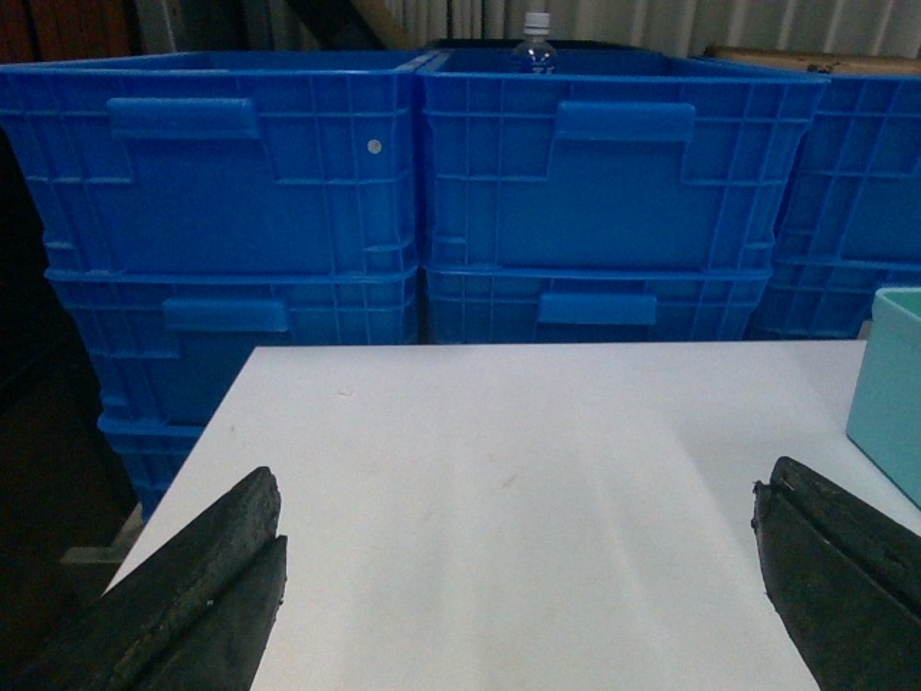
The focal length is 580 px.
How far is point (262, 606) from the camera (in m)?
0.090
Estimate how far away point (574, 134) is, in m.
0.442
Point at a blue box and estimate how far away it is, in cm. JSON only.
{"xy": [193, 161], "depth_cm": 43.0}
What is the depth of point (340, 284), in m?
0.488
